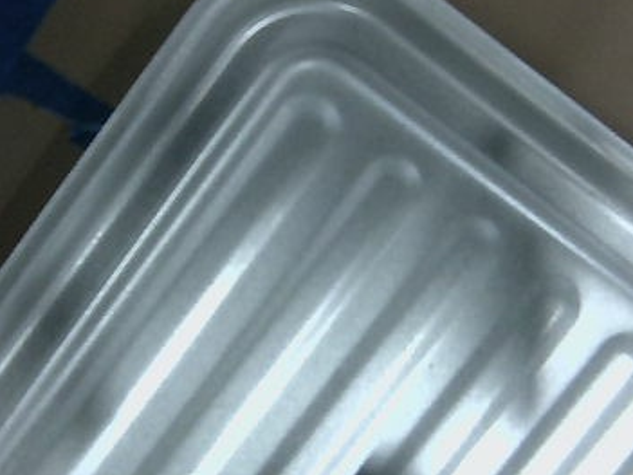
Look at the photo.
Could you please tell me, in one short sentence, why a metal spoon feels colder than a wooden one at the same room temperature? Metal conducts heat away from your hand faster than wood does.
Compute the depth of the ribbed metal tray seen at 282,235 in camera coordinates. Use millimetres. Tell me briefly. I'd estimate 166 millimetres.
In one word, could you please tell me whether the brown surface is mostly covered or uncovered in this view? Covered
Estimate how far from the lens the spot at pixel 377,219 is. Use millimetres. Tell me briefly. Somewhere near 166 millimetres.
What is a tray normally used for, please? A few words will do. Holding or carrying items
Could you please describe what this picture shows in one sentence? A close-up view of the corner of a shiny, silvery tray with raised parallel ridges, resting on a brown surface with some blue visible at the upper left.
